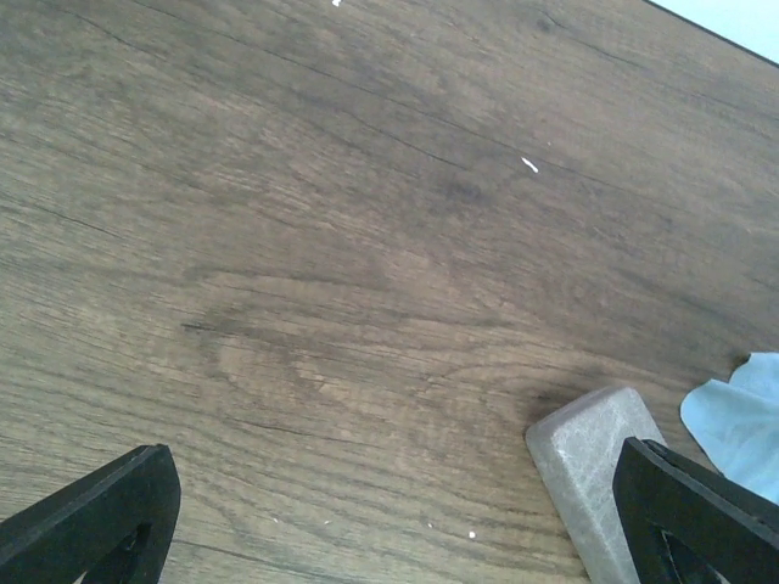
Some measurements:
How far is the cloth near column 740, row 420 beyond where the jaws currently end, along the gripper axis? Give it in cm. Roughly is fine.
Counting only the direction the gripper points, the cloth near column 740, row 420 is ahead of the jaw tips by 19 centimetres.
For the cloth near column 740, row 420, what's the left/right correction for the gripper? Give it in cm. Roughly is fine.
Lining my fingers up with the cloth near column 740, row 420 takes a sideways move of 24 centimetres right.
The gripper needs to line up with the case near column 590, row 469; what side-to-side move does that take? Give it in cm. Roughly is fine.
Measured sideways from the fingers, the position of the case near column 590, row 469 is 10 centimetres right.
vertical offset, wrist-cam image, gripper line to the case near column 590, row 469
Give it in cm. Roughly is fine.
In gripper coordinates, the vertical delta from the gripper's pointing axis to the case near column 590, row 469 is 12 centimetres down.
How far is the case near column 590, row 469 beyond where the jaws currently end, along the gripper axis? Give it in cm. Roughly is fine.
The fingertips would draw even with the case near column 590, row 469 after a forward move of 12 centimetres.
